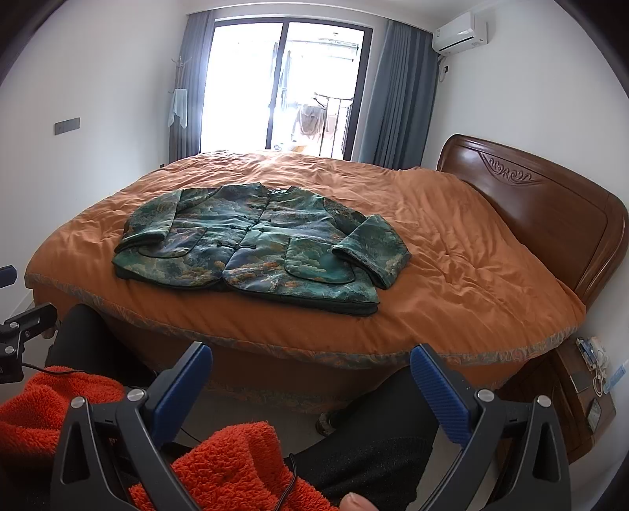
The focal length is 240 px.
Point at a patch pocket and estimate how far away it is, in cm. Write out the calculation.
Pixel: (311, 260)
Edge pixels: (286, 254), (352, 269)
Apparent size = sqrt((352 - 286)**2 + (269 - 254)**2) = 68 px
Actual size ~ 15.6 cm
Distance = focal length * actual size / apparent size = 240 * 15.6 / 68 = 55.1 cm
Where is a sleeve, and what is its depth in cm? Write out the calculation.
Pixel: (374, 247)
Edge pixels: (352, 231), (402, 269)
Apparent size = sqrt((402 - 352)**2 + (269 - 231)**2) = 63 px
Actual size ~ 17.6 cm
Distance = focal length * actual size / apparent size = 240 * 17.6 / 63 = 67.0 cm
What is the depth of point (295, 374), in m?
0.52
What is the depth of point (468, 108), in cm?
184.7
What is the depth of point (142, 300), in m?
0.43
